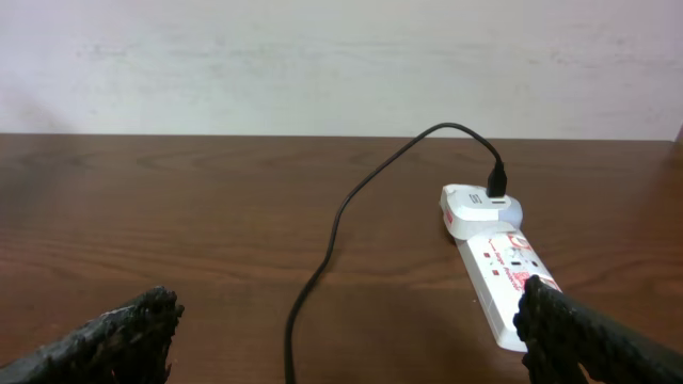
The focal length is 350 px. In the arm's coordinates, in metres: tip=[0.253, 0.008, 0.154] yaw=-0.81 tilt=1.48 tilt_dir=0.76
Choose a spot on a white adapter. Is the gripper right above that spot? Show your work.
White adapter: at (482, 219)
Spot straight below the gripper: below the image
Gap right in the image ≈ 0.127 m
Gap up in the image ≈ 0.195 m
Image right, in the arm's axes = (cos(yaw), sin(yaw)) = (cos(-0.81), sin(-0.81)) = (0.689, -0.724)
Image up, in the arm's axes = (-sin(yaw), cos(yaw)) = (0.724, 0.689)
Move = gap right × image right + gap up × image up = 0.127 × (0.689, -0.724) + 0.195 × (0.724, 0.689) = (0.229, 0.042) m
Target = tip + move = (0.253, 0.008) + (0.229, 0.042) = (0.482, 0.050) m
Distance to move = √(0.229² + 0.042²) = 0.233 m
Lined up (within 0.02 m)? 0.233 ≥ 0.02, so no
